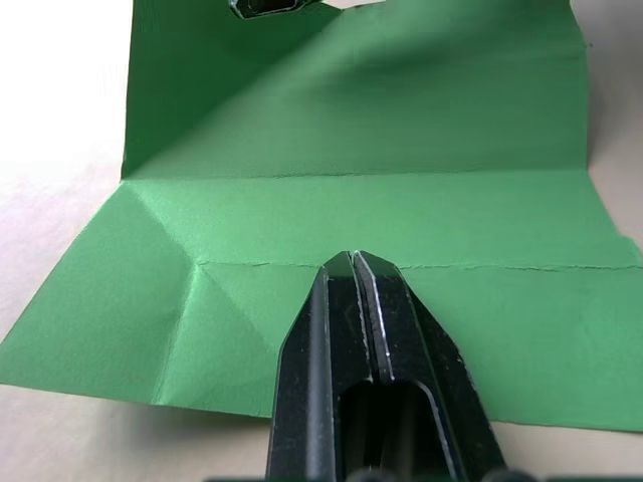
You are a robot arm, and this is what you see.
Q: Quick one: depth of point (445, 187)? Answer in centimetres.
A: It's about 12.2 centimetres away.
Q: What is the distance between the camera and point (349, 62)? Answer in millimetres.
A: Point (349, 62) sits about 144 millimetres away.
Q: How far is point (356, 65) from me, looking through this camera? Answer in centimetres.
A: Point (356, 65) sits about 14.4 centimetres away.
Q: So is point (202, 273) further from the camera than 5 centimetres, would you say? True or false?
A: true
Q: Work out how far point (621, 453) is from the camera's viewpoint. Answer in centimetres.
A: It's roughly 7.6 centimetres from the lens.
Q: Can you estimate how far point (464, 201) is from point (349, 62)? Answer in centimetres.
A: Roughly 6.7 centimetres in a straight line.
